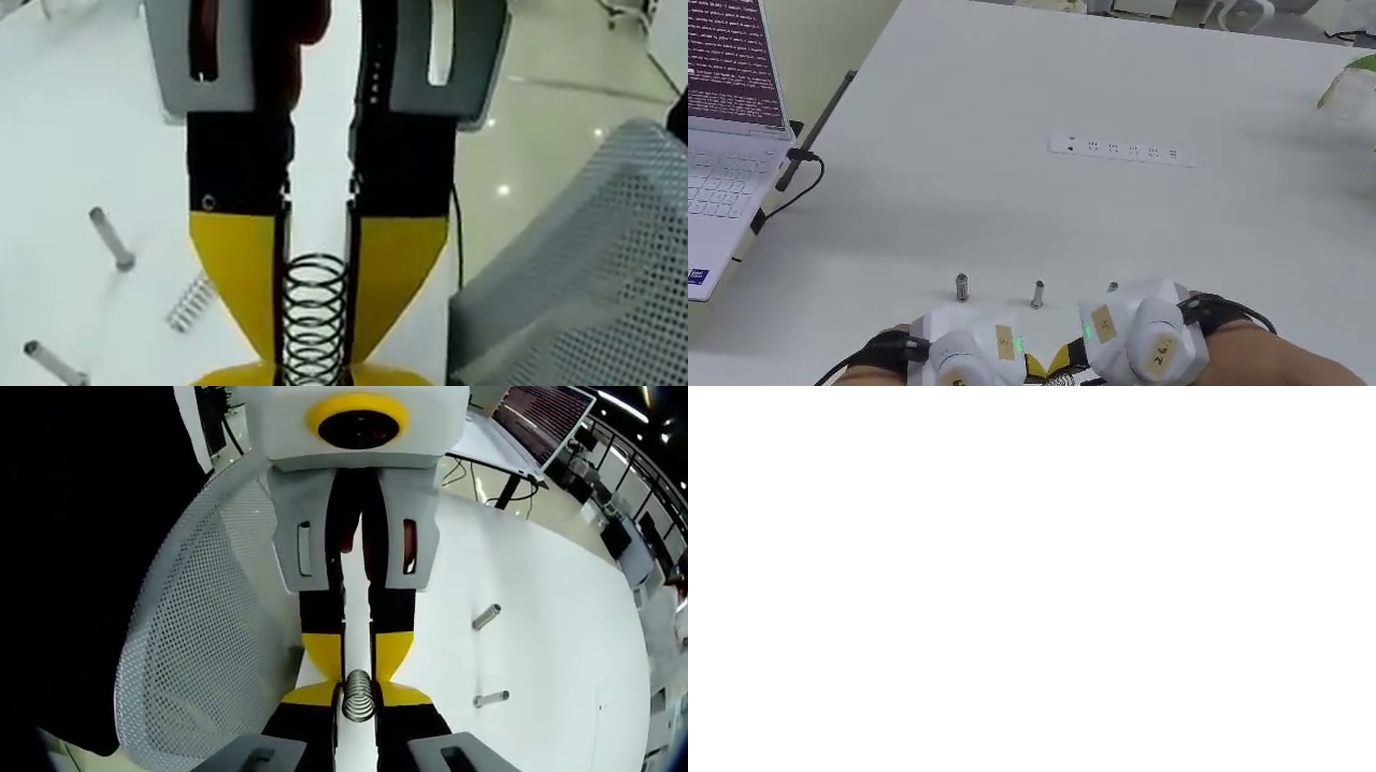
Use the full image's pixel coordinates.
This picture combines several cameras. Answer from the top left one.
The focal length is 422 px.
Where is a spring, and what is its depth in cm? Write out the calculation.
Pixel: (313, 331)
Endpoints: (283, 333), (345, 335)
Size in pixels = √((345 − 283)² + (335 − 333)²) = 62 px
Physical size ≈ 1.6 cm
Depth = focal length × physical size / size in pixels = 422 × 1.6 / 62 = 10.9 cm
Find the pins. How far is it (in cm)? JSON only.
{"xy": [112, 237], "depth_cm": 27.2}
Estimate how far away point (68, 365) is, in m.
0.229
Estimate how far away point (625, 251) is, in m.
0.150
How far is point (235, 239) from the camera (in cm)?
9.3
